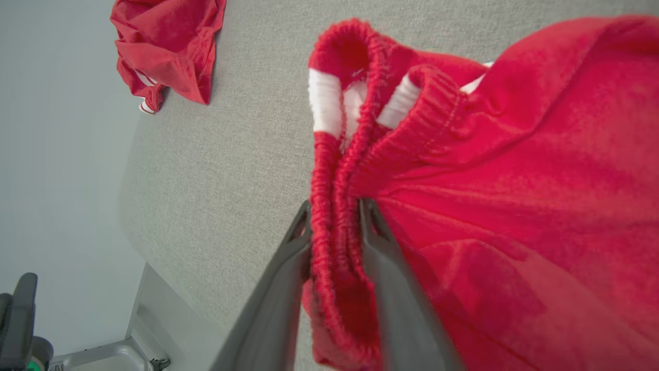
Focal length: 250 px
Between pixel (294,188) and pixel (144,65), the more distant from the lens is pixel (144,65).
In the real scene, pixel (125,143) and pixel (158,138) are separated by 21.0 inches, point to point.
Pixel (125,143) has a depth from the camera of 29.3 inches.
